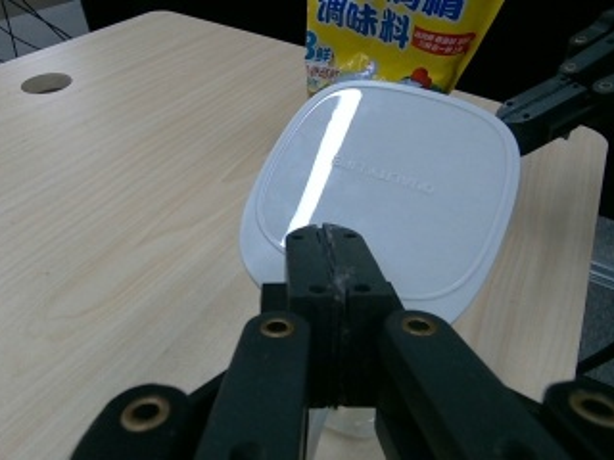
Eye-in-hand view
Is it the case that the spot at [2, 22] lies farther from the camera than the spot at [611, 294]? Yes or no? yes
Depth comparison between the spot at [442, 328] and the spot at [313, 112]: which is farther? The spot at [313, 112], by depth.
From the viewpoint of this shot, is the spot at [494, 106] under 100 cm away? Yes or no? yes
which one is more distant the spot at [267, 322] or the spot at [135, 142] The spot at [135, 142], I'd say.
How far do you reckon the spot at [611, 294] is from the spot at [135, 142]? About 132.9 cm apart.
